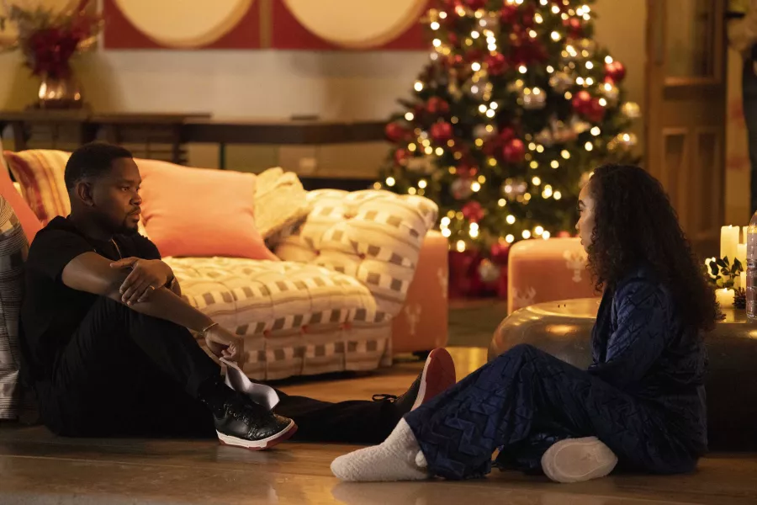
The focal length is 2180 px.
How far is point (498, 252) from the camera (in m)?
11.09
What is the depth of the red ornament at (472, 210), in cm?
1091.5
